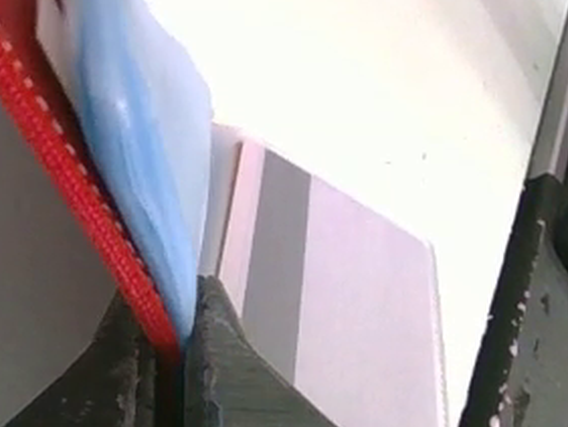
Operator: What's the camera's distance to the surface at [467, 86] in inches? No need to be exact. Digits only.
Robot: 13
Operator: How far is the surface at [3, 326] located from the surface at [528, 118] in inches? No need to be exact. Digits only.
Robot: 11
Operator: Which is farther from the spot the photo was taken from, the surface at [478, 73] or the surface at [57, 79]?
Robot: surface at [478, 73]
